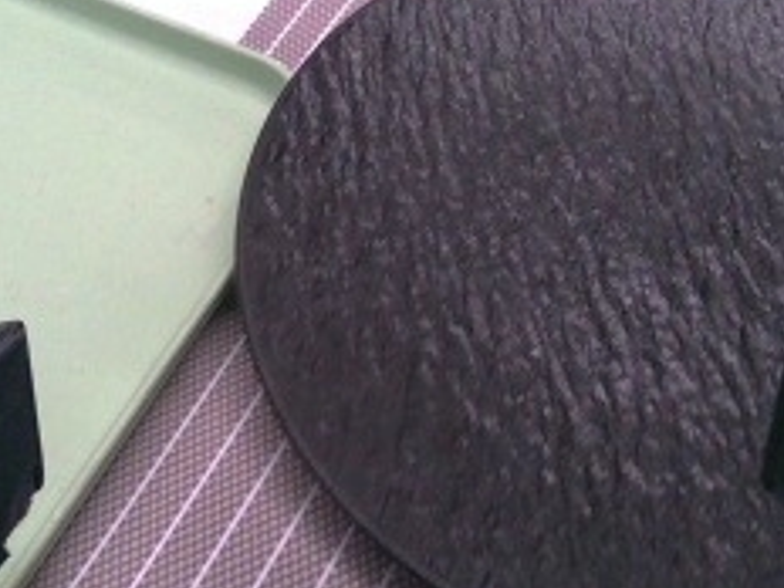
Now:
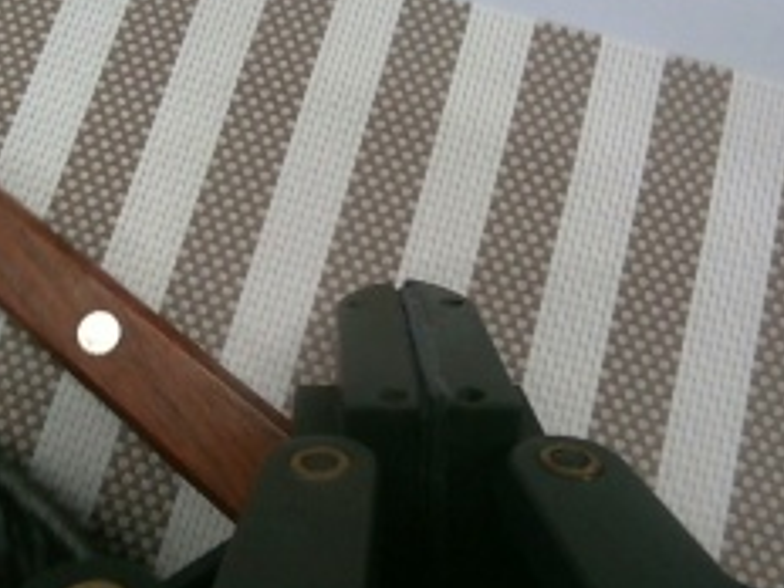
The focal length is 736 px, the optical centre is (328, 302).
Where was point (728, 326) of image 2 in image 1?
out of view
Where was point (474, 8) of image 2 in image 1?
out of view
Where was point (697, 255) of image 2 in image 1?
out of view
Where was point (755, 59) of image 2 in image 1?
out of view
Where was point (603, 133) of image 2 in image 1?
out of view
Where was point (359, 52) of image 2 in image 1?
out of view
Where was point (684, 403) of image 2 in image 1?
out of view
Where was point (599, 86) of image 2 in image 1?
out of view
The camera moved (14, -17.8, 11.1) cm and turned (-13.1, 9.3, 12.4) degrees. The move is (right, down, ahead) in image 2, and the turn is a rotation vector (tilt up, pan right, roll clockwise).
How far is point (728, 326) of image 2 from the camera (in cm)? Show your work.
In image 1: out of view, so can't triangulate
Estimated depth ≈ 11.4 cm
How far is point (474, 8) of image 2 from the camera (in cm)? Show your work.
In image 1: out of view, so can't triangulate
Estimated depth ≈ 12.6 cm
